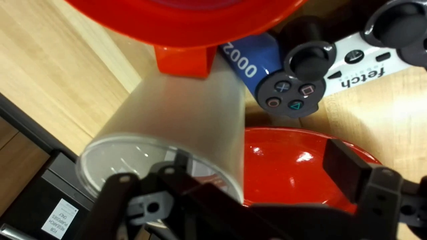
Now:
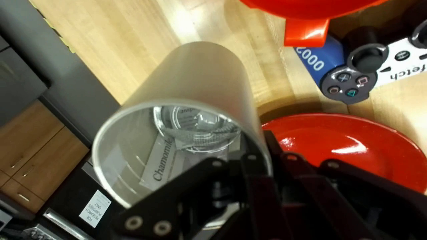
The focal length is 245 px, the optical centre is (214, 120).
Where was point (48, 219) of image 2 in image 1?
[5, 236]
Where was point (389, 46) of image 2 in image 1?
[336, 44]
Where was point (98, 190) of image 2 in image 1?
[62, 199]
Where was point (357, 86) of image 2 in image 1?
[302, 97]
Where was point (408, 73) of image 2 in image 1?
[363, 79]
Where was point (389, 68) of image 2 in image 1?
[339, 73]
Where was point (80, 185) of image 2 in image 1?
[41, 196]
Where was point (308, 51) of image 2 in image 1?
[237, 52]
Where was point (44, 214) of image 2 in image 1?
[0, 230]
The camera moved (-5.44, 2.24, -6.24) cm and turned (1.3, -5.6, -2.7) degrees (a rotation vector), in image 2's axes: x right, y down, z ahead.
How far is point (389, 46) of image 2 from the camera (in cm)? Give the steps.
In image 1: (336, 44)
Lens distortion: small
Corrected for the turn = (336, 44) rotated by (-1.3, 5.6, 2.7) degrees = (370, 53)
Disparity in x = 370 − 389 = -19 px
Pixels from centre = 370 − 214 = 156 px
Depth = (focal length × move right − pixels from centre × move ahead) ÷ disparity = (245 × (-5.44) − 156 × (-6.24)) ÷ (-19) = (-1332.8 − (-973.44)) ÷ (-19) = -359.36 ÷ (-19) = 18.9 cm
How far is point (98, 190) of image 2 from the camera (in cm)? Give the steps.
In image 1: (62, 199)
Lens distortion: small
Corrected for the turn = (62, 199) rotated by (-1.3, 5.6, 2.7) degrees = (89, 194)
Disparity in x = 89 − 98 = -9 px, too small to triangulate
Depth by eye ≈ 249.6 cm
